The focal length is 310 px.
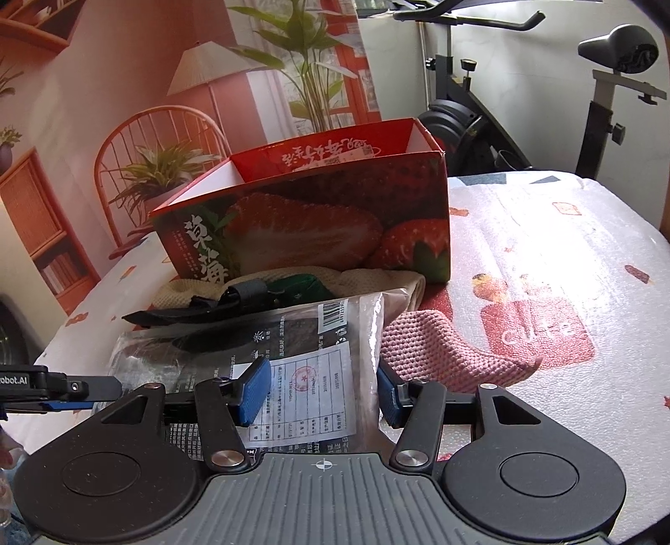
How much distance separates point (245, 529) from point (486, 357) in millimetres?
186

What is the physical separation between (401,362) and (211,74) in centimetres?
87.1

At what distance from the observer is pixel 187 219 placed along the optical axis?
300 mm

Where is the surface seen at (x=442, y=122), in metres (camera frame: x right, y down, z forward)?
(0.445, -0.621, 0.954)

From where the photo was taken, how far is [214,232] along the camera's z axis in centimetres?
30.4

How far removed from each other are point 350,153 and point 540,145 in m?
0.940

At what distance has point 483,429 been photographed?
0.207ft

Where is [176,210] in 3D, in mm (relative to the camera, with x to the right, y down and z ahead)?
(-150, -86, 295)

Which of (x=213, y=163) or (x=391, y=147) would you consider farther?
(x=213, y=163)

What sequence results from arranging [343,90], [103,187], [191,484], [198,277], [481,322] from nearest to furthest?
[191,484] < [481,322] < [198,277] < [103,187] < [343,90]

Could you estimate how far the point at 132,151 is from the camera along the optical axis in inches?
27.35

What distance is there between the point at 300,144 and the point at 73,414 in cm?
48.7

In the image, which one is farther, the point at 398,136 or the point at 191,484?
the point at 398,136

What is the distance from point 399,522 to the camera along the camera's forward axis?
4.0cm

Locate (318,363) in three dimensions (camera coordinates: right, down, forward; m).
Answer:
(-0.001, 0.033, 0.143)

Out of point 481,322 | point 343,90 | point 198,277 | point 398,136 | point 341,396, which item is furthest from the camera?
point 343,90

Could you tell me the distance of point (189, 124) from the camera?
72.5 cm

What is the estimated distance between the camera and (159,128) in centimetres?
69.5

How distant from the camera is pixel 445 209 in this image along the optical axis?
0.244m

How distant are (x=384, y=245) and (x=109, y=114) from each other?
33.30 inches

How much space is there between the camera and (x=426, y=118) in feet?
3.343

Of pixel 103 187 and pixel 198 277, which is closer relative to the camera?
pixel 198 277

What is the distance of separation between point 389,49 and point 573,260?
1.315m
